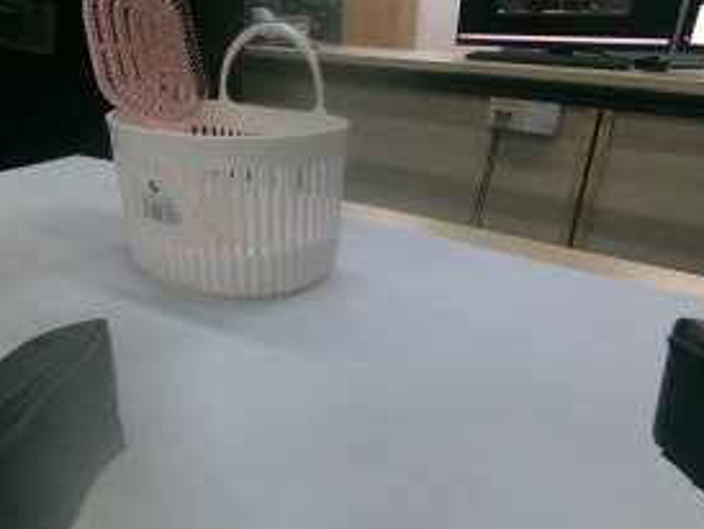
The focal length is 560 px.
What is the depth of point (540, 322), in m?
0.337
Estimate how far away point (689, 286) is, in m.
0.432
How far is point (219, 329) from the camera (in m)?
0.316
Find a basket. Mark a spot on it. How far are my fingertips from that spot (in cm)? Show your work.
Where the fingertips would meet: pixel (379, 341), depth ≈ 11.2 cm
Basket: pixel (232, 178), depth ≈ 30.6 cm
Ahead = object depth - fingertip depth = 30.6 - 11.2 = 19.4 cm
Right of the fingertips ≈ -6.5 cm
Down from the fingertips ≈ -7.5 cm
Total distance = √(ahead² + right² + down²) = √(19.4² + (-6.5)² + (-7.5)²) = 21.8 cm
